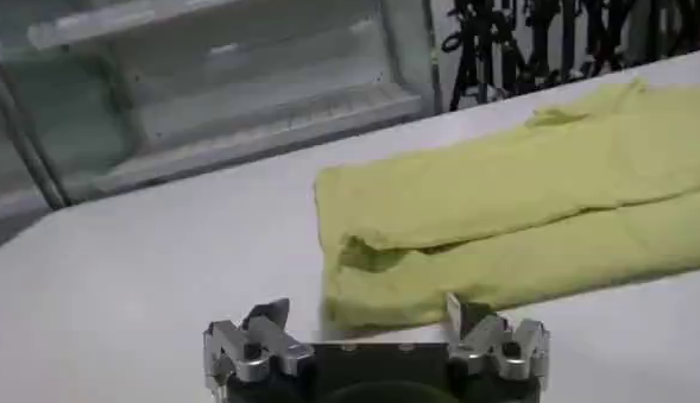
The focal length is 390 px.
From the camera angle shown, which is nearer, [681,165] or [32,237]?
[681,165]

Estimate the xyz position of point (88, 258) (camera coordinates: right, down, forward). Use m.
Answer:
(-0.281, 0.061, 0.414)

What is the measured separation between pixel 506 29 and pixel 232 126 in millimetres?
834

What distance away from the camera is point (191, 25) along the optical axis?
4.128 ft

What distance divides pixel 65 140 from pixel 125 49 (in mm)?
430

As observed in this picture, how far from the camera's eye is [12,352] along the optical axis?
287 mm

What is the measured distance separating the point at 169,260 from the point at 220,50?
1.11 m

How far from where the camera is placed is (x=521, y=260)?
0.833ft

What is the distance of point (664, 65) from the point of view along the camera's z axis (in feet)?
1.92

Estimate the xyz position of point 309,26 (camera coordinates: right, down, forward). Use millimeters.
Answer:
(-134, -575, 1304)

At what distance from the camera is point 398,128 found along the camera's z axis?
0.59m

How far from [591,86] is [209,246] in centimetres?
57.3

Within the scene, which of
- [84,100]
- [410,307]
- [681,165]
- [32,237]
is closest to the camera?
[410,307]

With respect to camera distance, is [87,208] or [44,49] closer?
[87,208]

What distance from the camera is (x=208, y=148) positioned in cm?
106.3

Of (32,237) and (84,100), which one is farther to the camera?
(84,100)

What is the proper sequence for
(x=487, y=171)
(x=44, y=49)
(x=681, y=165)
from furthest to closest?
1. (x=44, y=49)
2. (x=487, y=171)
3. (x=681, y=165)

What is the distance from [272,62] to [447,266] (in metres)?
1.23

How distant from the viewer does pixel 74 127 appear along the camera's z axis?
3.417 ft

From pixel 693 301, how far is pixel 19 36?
1.29 metres

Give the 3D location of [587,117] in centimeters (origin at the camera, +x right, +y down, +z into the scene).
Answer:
(26.7, -9.5, 44.4)

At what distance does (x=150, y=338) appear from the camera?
26.7 centimetres

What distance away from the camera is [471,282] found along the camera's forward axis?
0.24m
